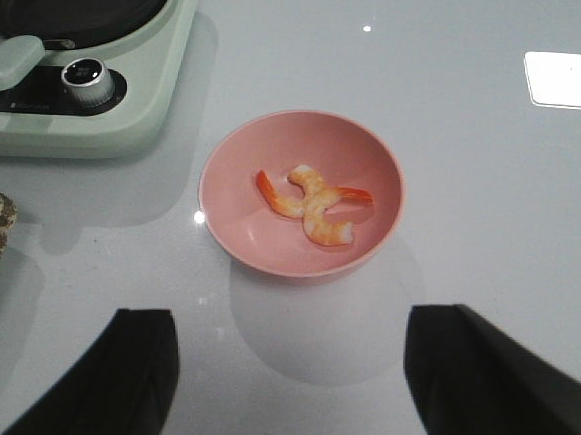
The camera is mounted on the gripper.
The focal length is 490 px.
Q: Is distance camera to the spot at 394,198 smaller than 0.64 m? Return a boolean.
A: True
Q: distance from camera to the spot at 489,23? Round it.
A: 0.50 m
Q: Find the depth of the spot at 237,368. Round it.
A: 0.32 m
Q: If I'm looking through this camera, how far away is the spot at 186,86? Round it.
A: 0.46 m
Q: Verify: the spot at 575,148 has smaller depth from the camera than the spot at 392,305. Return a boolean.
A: False
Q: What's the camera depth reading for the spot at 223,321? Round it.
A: 0.34 m
